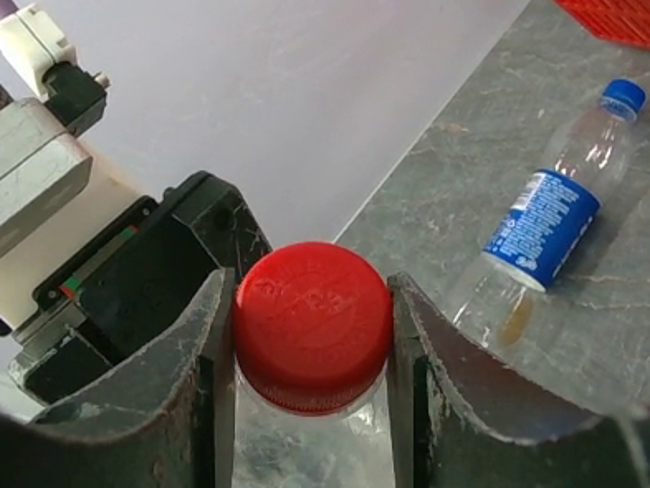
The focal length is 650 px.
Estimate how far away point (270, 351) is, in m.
0.12
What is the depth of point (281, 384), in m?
0.12
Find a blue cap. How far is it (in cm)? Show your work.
Pixel: (621, 96)
Edge pixels: (604, 88), (641, 106)
Apparent span = sqrt((641 - 604)^2 + (106 - 88)^2) = 41 px
True span ≈ 3.0 cm
Distance = focal length * true span / apparent span = 650 * 3.0 / 41 = 47.6 cm
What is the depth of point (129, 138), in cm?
73.4
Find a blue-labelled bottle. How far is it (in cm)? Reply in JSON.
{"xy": [543, 225], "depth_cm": 46.7}
